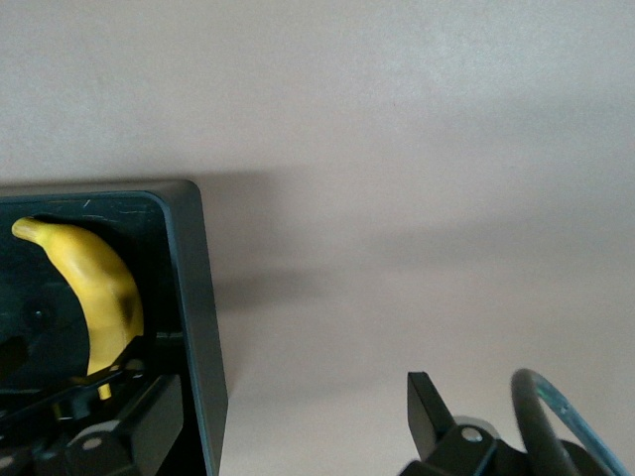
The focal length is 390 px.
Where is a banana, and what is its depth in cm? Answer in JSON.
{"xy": [97, 277], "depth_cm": 27.1}
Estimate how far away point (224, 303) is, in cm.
32.8
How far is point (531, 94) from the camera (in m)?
0.288
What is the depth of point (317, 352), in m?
0.350
